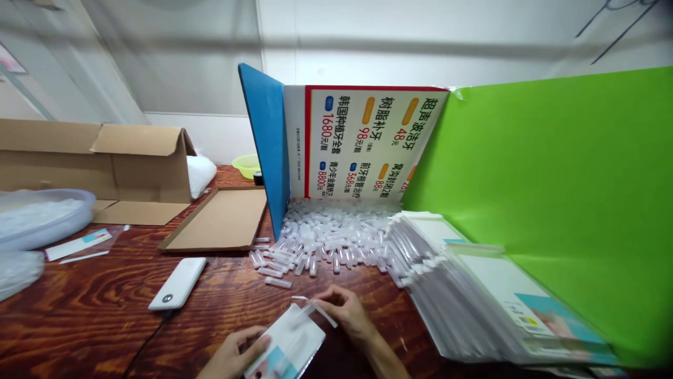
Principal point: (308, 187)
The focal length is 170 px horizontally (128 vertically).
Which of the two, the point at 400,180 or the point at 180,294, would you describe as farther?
the point at 400,180

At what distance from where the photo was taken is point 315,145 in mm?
619

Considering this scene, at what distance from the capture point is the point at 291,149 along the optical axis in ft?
2.081

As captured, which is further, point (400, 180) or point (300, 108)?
point (400, 180)

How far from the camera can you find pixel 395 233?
0.548 m

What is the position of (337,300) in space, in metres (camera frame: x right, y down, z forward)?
(0.062, 0.324, 0.358)

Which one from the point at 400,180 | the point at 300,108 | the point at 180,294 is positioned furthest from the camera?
the point at 400,180

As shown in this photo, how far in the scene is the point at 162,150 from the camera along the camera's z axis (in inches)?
25.99

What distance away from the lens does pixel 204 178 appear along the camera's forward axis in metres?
0.873

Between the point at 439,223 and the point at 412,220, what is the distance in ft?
0.235

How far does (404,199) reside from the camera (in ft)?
2.417

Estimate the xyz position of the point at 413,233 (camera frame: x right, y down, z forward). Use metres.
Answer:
(0.292, 0.169, 0.463)

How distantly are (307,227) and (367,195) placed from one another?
36.2cm

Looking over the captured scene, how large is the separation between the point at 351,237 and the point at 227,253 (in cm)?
42.4

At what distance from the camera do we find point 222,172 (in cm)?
111.2

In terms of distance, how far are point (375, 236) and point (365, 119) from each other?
528 millimetres

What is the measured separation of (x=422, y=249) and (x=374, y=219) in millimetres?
235

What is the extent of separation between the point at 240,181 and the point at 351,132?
0.750m

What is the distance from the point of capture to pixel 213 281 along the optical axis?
0.460 meters

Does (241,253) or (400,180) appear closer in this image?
(241,253)

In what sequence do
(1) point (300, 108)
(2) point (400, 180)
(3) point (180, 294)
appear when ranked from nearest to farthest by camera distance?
(3) point (180, 294) < (1) point (300, 108) < (2) point (400, 180)

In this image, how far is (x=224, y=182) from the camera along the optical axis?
3.269 feet

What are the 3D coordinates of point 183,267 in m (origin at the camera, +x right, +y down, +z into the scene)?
(-0.357, 0.298, 0.471)
